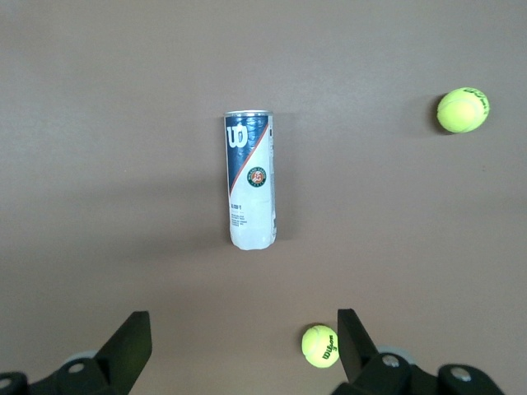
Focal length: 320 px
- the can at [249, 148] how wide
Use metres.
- 0.069 metres
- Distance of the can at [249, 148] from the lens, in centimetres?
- 45.4 centimetres
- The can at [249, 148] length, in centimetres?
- 20.5 centimetres
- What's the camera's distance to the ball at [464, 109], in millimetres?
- 461 millimetres
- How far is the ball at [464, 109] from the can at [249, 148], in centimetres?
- 31.8 centimetres
